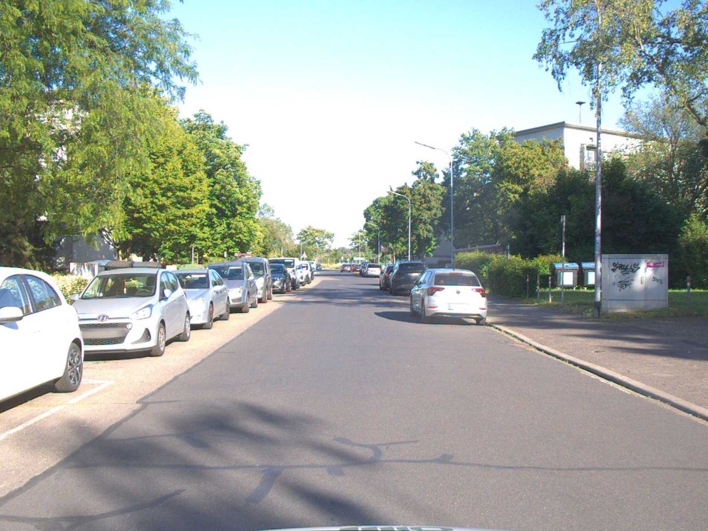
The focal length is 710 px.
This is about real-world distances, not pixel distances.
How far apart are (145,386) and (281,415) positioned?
2649mm

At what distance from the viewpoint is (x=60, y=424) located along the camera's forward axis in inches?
281

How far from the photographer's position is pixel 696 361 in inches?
453

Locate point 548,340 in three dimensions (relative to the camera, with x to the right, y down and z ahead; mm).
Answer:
(4123, 1516, 15181)

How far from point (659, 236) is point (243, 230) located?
26.1 m

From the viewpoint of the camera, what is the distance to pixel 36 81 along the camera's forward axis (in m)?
16.7

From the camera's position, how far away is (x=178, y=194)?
1556 inches

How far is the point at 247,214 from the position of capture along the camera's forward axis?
49611 millimetres

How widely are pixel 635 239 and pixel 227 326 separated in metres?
27.1

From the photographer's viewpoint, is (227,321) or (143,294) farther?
(227,321)

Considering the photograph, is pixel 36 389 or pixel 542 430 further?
pixel 36 389

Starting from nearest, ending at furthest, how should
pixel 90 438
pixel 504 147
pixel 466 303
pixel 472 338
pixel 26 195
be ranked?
pixel 90 438 → pixel 472 338 → pixel 466 303 → pixel 26 195 → pixel 504 147

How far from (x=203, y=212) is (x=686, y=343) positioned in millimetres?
32361

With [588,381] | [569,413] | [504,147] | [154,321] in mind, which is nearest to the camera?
[569,413]

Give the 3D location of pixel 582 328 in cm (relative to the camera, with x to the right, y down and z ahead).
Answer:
(532, 141, 1664)

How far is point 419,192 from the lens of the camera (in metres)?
79.2

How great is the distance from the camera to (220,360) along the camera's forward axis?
11.6m

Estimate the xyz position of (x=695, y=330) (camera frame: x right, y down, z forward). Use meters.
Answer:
(7.26, 1.33, 15.16)

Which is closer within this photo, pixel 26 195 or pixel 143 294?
pixel 143 294

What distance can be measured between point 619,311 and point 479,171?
58.9 metres

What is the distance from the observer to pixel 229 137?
5028 cm

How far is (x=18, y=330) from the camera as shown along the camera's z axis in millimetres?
7438

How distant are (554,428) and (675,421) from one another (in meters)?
1.41
